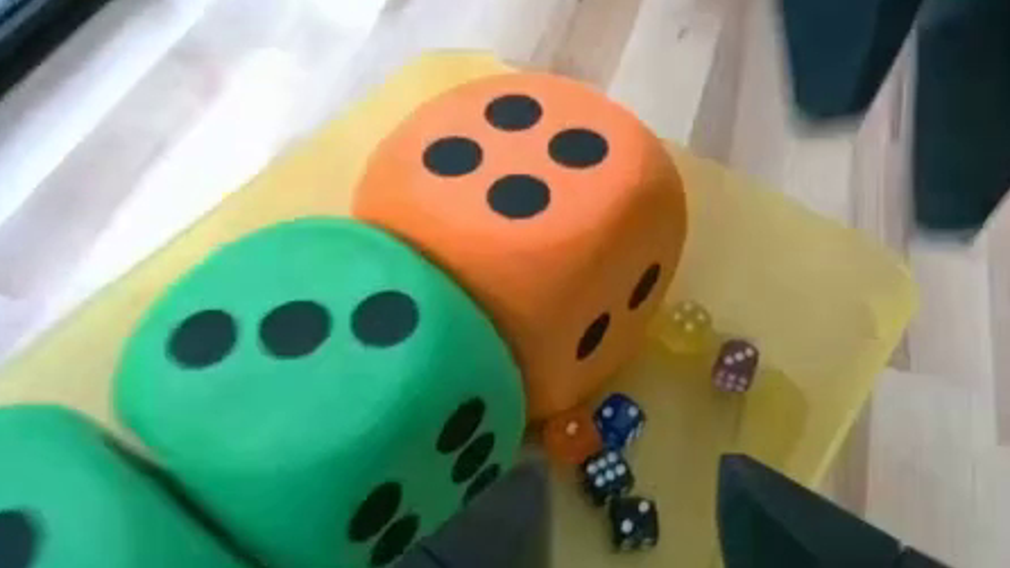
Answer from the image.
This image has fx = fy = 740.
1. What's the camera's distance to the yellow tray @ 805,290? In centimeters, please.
25.8 centimeters.
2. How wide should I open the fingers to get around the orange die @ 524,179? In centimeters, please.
Looks like 9.8 centimeters.
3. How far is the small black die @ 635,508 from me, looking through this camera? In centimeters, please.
22.5 centimeters or so.
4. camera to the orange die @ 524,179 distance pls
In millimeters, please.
I'd say 201 millimeters.
